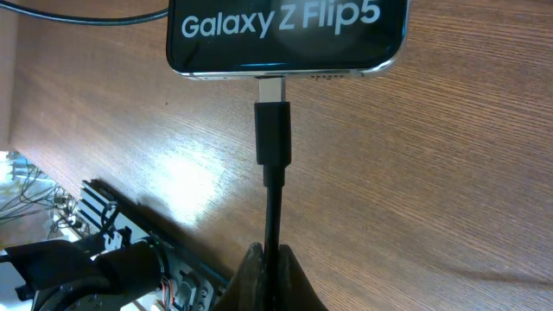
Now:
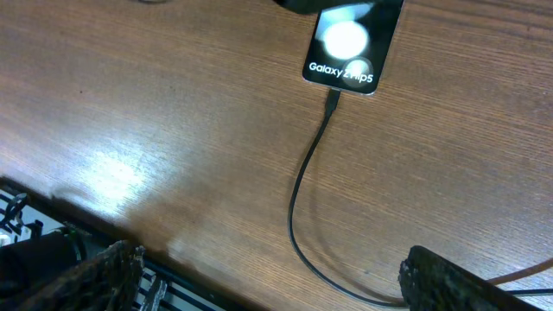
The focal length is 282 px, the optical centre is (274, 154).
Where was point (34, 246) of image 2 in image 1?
[125, 257]
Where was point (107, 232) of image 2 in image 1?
[186, 245]
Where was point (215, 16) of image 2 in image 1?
hidden
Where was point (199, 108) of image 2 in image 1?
hidden
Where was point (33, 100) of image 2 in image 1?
[124, 110]
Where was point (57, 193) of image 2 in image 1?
[143, 200]
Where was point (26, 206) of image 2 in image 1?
[118, 214]
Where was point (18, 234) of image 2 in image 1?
[111, 238]
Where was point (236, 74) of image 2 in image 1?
[330, 89]
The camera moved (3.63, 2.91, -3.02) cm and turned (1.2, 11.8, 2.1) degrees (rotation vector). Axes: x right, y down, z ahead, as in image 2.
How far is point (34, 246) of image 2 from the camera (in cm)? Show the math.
Match in image 1: (125, 257)
Lens distortion: small
With the camera's turn undone = (125, 257) rotated by (-1.2, -11.8, -2.1) degrees = (43, 287)
Shift in y = 287 − 246 = 41 px
Pixels from centre = 287 − 154 = 133 px
Depth = (focal length × move down − pixels from centre × move ahead) / shift = (282 × 2.91 − 133 × (-3.02)) / 41 = (820.62 − (-401.66)) / 41 = 1222.28 / 41 = 29.8 cm
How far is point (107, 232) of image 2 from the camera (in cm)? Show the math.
Match in image 1: (186, 245)
Lens distortion: small
With the camera's turn undone = (186, 245) rotated by (-1.2, -11.8, -2.1) degrees = (120, 265)
Shift in y = 265 − 232 = 33 px
Pixels from centre = 265 − 154 = 111 px
Depth = (focal length × move down − pixels from centre × move ahead) / shift = (282 × 2.91 − 111 × (-3.02)) / 33 = (820.62 − (-335.22)) / 33 = 1155.84 / 33 = 35.0 cm
